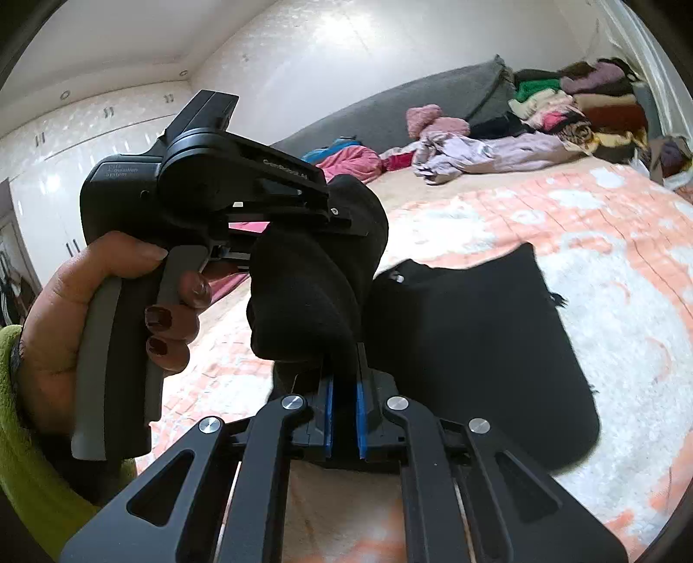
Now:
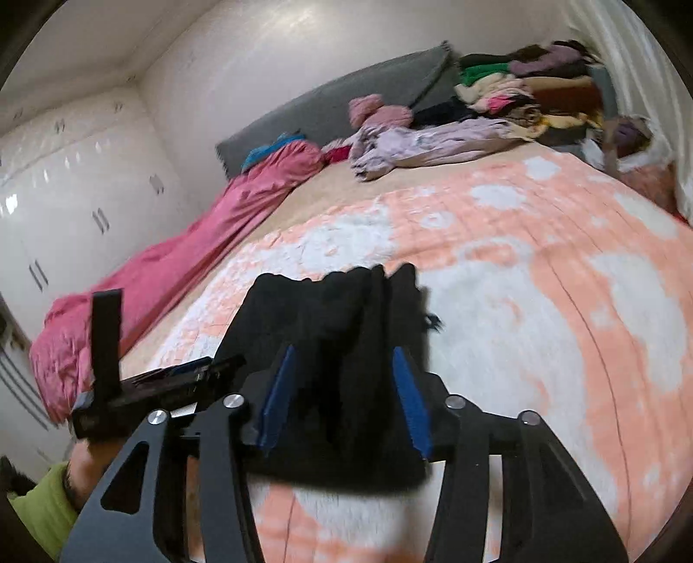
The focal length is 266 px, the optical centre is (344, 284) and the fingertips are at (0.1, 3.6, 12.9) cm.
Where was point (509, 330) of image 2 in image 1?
[623, 305]
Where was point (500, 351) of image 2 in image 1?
[623, 322]
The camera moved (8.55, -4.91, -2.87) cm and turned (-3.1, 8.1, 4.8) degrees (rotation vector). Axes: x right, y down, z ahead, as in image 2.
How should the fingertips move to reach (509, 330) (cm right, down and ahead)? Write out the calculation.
In image 1: (623, 305)
Lens distortion: too large to triangulate
Estimated depth ≈ 19.5 cm
Right of the camera ≈ 14.2 cm
Down from the camera ≈ 3.9 cm
Offset = (right, down, depth) - fingertips = (14.2, 3.9, 19.5) - (0.1, 3.6, 12.9) = (14.1, 0.3, 6.6) cm
Between the fingers? no
